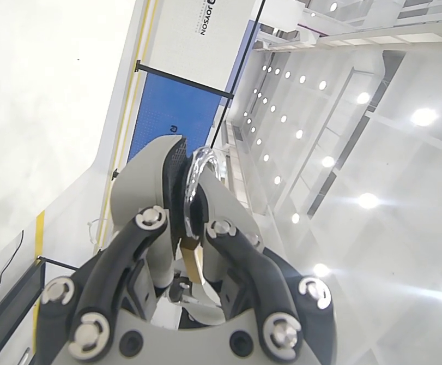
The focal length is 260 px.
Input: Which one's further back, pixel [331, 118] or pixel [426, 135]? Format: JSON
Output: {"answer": "pixel [331, 118]"}
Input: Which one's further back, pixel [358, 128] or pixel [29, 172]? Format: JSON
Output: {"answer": "pixel [358, 128]"}
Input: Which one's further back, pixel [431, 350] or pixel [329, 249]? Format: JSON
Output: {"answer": "pixel [329, 249]"}
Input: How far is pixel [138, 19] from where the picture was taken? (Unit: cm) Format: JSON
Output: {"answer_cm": 254}
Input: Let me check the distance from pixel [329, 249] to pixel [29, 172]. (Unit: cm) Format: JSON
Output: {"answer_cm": 828}
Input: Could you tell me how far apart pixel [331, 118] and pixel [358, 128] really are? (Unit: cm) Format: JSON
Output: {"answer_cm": 100}
